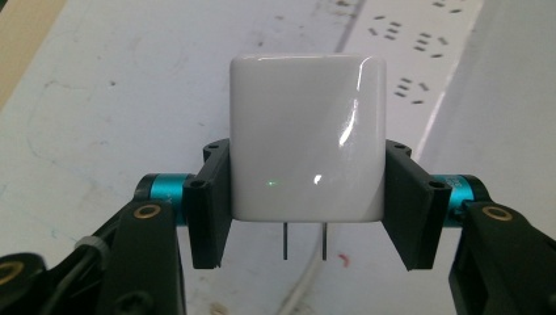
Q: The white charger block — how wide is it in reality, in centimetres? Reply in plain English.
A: To grasp the white charger block, the gripper must open about 4.9 cm.
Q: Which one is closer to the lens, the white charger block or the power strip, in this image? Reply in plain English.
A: Comparing the white charger block and the power strip, the smaller distance from the camera belongs to the white charger block.
